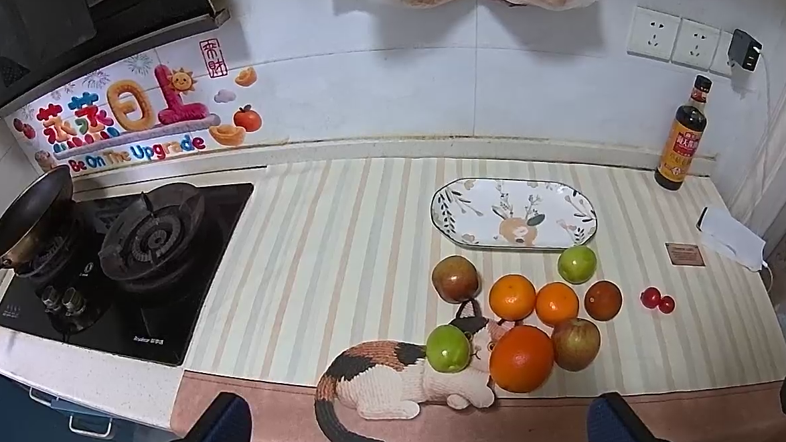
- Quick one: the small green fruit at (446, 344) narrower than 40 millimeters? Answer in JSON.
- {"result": false}
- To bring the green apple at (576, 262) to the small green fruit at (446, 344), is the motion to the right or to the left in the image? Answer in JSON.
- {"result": "left"}
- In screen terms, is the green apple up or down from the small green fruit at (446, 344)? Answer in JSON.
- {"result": "up"}
